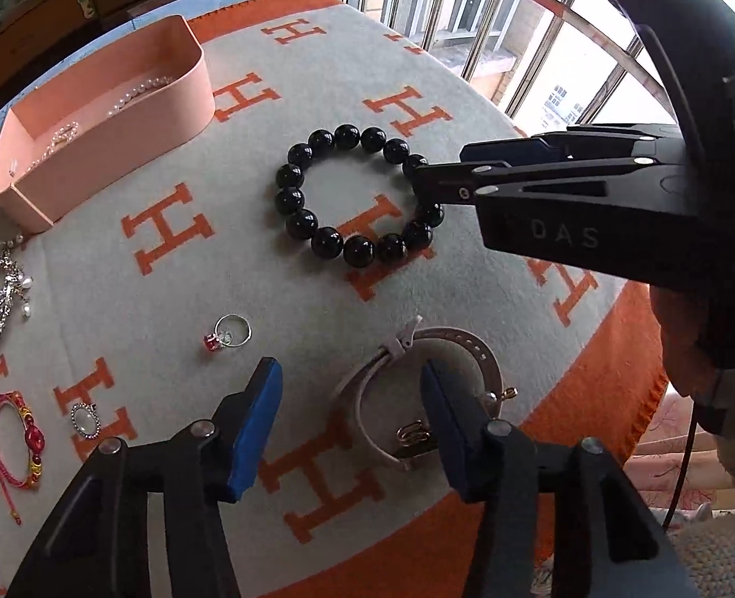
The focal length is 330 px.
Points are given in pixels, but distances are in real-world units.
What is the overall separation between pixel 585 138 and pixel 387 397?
0.497 feet

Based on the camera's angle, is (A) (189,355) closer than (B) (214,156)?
Yes

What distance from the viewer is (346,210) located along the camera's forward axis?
0.165 meters

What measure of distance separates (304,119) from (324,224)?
0.080 meters

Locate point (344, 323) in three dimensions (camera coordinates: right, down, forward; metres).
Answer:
(-0.010, 0.011, 0.147)

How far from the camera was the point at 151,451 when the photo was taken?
0.231 ft

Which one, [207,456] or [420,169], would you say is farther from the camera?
[420,169]

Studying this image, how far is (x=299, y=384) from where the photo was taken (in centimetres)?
13.6

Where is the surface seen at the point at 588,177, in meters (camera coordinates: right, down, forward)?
(0.063, -0.032, 0.074)

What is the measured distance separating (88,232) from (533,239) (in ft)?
0.721

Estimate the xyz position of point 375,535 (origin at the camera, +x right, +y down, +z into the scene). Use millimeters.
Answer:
(5, 104, 119)

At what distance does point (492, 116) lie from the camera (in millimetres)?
208

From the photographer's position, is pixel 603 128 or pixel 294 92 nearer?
pixel 603 128

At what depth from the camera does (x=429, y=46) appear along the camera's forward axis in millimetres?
539

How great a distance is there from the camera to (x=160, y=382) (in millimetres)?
126

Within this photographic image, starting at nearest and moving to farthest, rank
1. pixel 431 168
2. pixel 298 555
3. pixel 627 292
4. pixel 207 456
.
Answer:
pixel 207 456 < pixel 298 555 < pixel 431 168 < pixel 627 292

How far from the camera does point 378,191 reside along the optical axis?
17.1 cm

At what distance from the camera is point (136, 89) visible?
0.585 feet

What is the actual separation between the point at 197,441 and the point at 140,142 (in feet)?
0.562

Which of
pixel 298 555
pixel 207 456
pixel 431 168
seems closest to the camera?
pixel 207 456

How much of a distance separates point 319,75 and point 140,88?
150mm

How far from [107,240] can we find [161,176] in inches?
1.95

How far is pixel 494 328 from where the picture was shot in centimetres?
15.6
